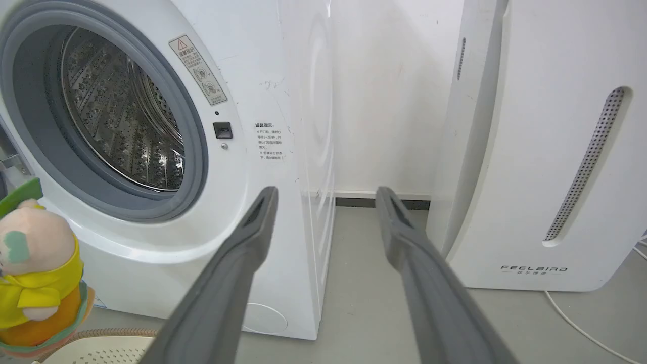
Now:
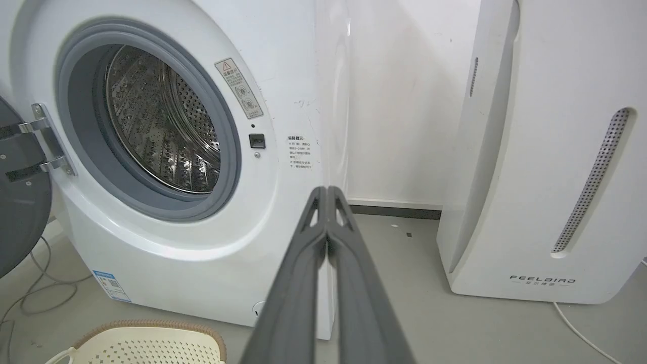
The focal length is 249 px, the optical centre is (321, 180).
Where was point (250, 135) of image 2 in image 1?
[215, 124]
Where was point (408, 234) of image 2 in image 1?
hidden
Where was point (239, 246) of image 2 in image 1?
[213, 246]
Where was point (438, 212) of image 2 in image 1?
[427, 202]
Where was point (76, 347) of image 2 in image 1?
[40, 360]
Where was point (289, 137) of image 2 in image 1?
[257, 125]
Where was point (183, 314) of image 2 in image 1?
[162, 319]
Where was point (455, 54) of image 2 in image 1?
[442, 37]
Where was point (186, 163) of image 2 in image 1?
[161, 158]
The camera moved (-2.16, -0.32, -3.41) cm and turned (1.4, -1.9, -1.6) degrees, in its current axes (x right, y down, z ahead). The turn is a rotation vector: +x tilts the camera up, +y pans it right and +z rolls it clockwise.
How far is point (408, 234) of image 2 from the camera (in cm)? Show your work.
In image 1: hidden, so can't triangulate
Estimated depth ≈ 89.1 cm
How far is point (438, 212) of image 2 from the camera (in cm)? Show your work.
In image 1: (427, 202)
Lens distortion: small
With the camera's turn undone = (427, 202) rotated by (-1.4, 1.9, 1.6) degrees = (436, 212)
Disparity in x = 436 - 438 = -2 px, too small to triangulate
Estimated depth ≈ 92.3 cm
